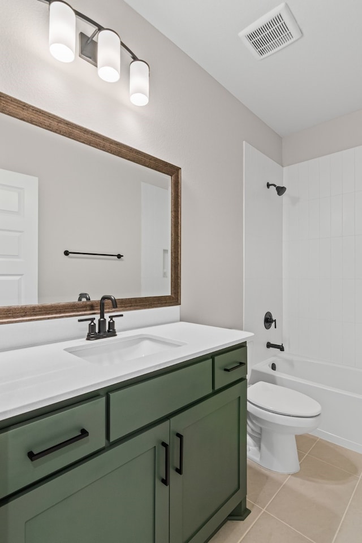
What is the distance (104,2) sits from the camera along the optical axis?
55.6 inches

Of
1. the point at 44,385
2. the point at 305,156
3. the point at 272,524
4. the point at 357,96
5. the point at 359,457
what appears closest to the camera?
the point at 44,385

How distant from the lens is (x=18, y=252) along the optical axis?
3.75 ft

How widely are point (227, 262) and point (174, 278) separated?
59 centimetres

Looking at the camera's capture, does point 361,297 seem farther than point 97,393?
Yes

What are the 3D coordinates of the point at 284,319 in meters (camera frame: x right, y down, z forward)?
(1.03, 0.48, 2.96)

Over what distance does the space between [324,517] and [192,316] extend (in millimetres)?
1204

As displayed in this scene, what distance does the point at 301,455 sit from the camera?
201cm

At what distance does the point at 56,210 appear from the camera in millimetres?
1262

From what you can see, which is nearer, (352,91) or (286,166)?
(352,91)

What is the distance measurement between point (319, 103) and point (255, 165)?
70 cm

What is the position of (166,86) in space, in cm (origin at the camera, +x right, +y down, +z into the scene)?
(-9, -108, 174)

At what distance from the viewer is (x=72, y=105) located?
130cm

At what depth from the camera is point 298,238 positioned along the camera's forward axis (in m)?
2.89

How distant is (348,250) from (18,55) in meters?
2.60

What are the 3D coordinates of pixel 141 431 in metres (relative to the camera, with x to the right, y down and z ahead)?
(-0.12, 0.50, 0.93)

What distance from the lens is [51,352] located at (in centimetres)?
106

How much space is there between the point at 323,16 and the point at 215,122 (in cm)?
80

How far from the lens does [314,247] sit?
109 inches

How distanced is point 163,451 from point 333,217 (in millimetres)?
2448

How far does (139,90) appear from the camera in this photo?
145cm

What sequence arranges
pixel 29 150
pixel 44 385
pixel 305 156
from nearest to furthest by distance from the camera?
pixel 44 385 < pixel 29 150 < pixel 305 156

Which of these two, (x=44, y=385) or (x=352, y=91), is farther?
(x=352, y=91)
